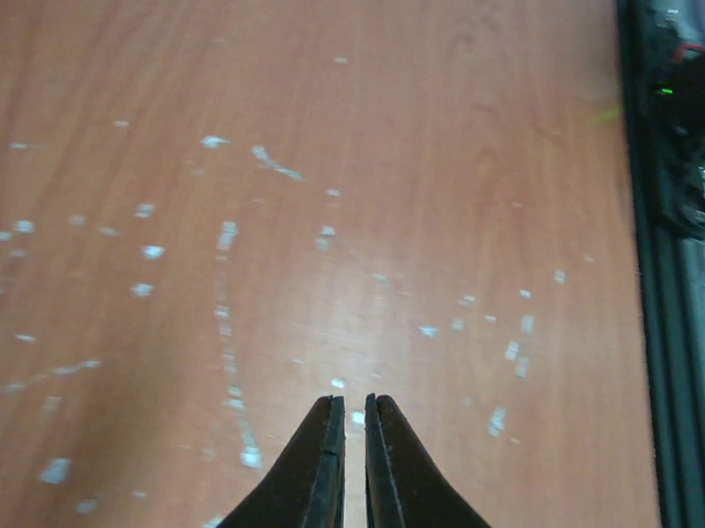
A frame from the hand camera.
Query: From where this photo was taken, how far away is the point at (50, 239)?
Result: 122 millimeters
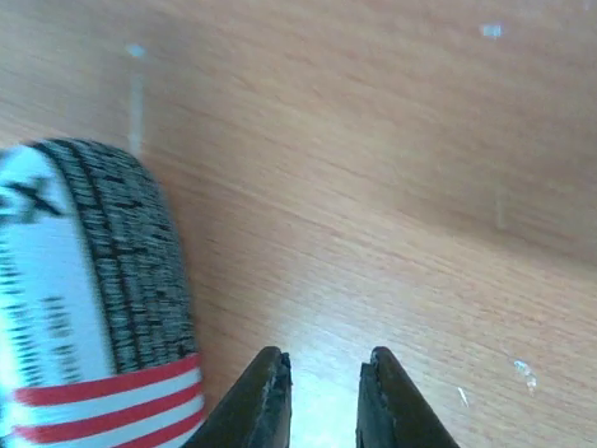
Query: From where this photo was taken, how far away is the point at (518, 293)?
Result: 122 millimeters
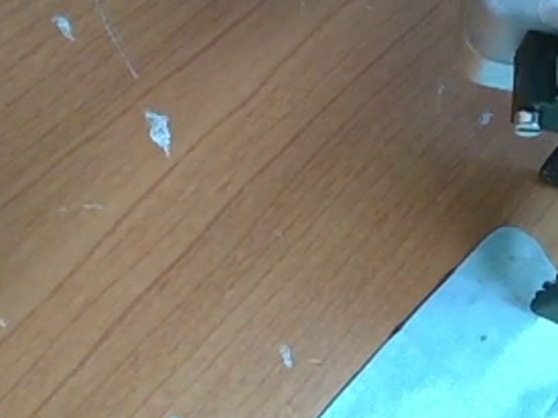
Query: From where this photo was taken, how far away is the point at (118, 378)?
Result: 203 millimeters
